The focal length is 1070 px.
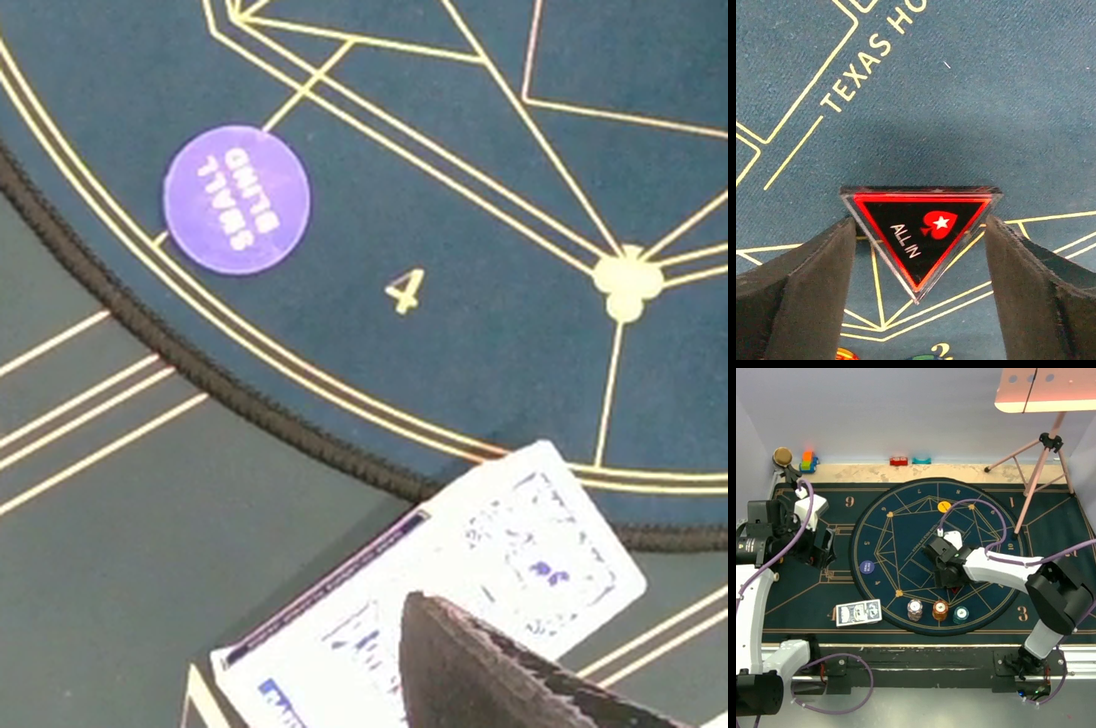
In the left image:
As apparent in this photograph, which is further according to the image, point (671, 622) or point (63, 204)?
point (671, 622)

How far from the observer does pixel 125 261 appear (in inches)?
13.39

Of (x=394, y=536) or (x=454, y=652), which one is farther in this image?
(x=394, y=536)

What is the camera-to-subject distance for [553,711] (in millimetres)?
102

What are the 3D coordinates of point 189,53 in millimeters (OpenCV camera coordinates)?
(-57, -100, 345)

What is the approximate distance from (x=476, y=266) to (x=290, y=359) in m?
0.07

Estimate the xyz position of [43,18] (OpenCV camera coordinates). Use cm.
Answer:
(-10.2, -11.0, 33.2)

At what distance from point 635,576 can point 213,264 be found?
172 mm

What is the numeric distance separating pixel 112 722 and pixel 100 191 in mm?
176

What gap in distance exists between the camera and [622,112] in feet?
1.26

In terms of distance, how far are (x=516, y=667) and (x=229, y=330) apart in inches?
9.72

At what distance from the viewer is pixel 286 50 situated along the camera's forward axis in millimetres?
354

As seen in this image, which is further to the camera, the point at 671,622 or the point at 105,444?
the point at 671,622

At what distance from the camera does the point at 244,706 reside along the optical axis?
0.34 meters

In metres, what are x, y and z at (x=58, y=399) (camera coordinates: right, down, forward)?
(-0.100, 0.011, 0.337)

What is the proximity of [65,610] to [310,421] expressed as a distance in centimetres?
10.3

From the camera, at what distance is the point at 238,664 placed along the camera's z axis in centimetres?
33.6

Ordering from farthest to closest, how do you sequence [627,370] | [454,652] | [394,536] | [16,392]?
[627,370], [394,536], [16,392], [454,652]

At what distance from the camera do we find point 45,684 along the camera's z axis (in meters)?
0.34

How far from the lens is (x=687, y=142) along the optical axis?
0.39 meters

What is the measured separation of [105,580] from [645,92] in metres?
0.24

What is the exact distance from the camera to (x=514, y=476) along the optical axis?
14.03 inches

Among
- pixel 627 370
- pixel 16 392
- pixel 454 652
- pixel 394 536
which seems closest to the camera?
pixel 454 652
